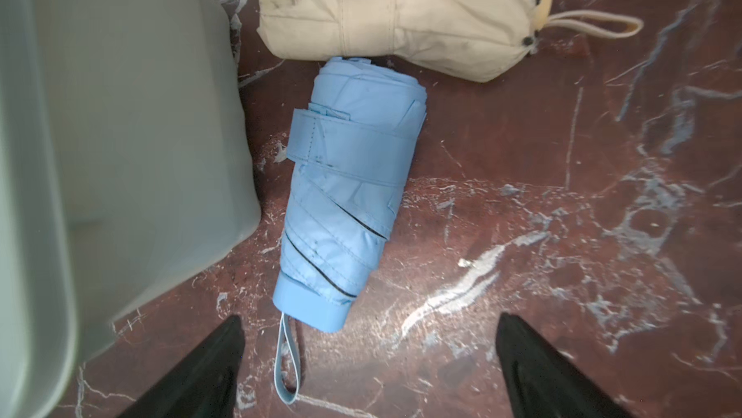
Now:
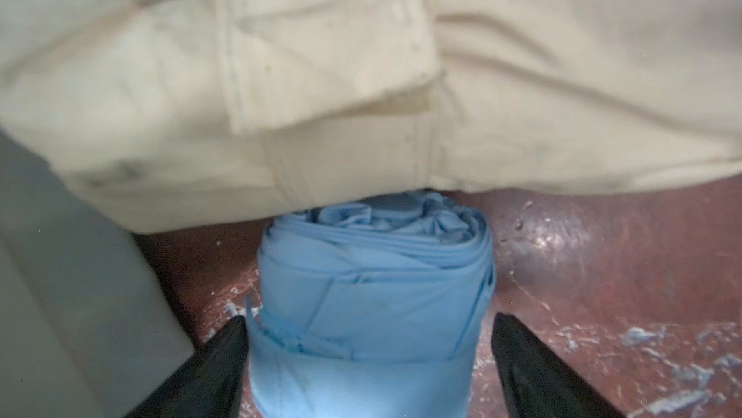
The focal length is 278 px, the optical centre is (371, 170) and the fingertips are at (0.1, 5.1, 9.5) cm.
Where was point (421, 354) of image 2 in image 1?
[382, 122]
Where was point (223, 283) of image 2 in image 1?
[278, 129]
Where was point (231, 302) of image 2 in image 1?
[280, 142]
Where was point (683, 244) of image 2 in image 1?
[534, 135]
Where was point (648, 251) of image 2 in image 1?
[516, 137]
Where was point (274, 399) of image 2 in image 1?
[307, 147]
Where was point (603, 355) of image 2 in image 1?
[489, 201]
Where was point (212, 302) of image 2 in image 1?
[269, 141]
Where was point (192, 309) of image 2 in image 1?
[256, 144]
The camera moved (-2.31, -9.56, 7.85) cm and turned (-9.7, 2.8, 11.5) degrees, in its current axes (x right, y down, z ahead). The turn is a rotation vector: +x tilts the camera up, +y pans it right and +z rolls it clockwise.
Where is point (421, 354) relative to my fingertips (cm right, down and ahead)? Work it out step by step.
Match in image 1: (382, 122)
Lens distortion: small
Without the rotation = (382, 122) rotated by (9.7, -2.8, -11.5) degrees = (354, 72)
Disparity in y = 72 − 354 = -282 px
Pixels from centre = 72 − 170 = -98 px
Depth = (focal length × move down − pixels from centre × move ahead) / disparity = (278 × (-9.56) − (-98) × 7.85) / (-282) = (-2657.68 − (-769.3)) / (-282) = -1888.38 / (-282) = 6.7 cm
Right of the camera ≈ 1.2 cm
Down from the camera ≈ 4.1 cm
Offset = (right, down, depth) − fingertips = (1.2, 4.1, 6.7) − (0.1, 5.1, 9.5) = (1.1, -1.0, -2.8) cm
Is that point where the fingertips would close? no
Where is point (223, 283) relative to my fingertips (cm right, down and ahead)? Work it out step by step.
Match in image 1: (278, 129)
Lens distortion: small
Without the rotation = (278, 129) rotated by (9.7, -2.8, -11.5) degrees = (248, 101)
Disparity in y = 101 − 283 = -182 px
Pixels from centre = 101 − 170 = -69 px
Depth = (focal length × move down − pixels from centre × move ahead) / disparity = (278 × (-9.56) − (-69) × 7.85) / (-182) = (-2657.68 − (-541.65)) / (-182) = -2116.03 / (-182) = 11.6 cm
Right of the camera ≈ -6.2 cm
Down from the camera ≈ 4.4 cm
Offset = (right, down, depth) − fingertips = (-6.2, 4.4, 11.6) − (0.1, 5.1, 9.5) = (-6.3, -0.7, 2.1) cm
Is that point where the fingertips would close? no
